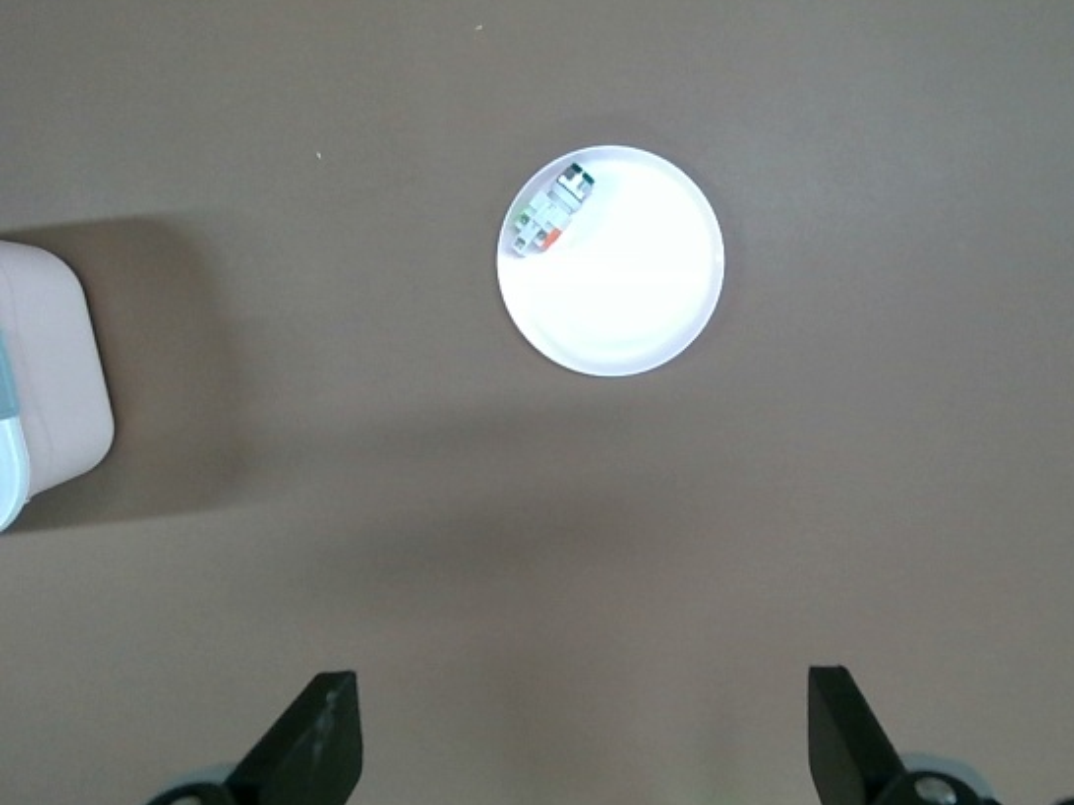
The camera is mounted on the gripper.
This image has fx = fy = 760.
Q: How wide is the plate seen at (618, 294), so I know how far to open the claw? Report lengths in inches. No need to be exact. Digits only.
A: 7
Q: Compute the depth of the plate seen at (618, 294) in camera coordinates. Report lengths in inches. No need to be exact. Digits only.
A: 25
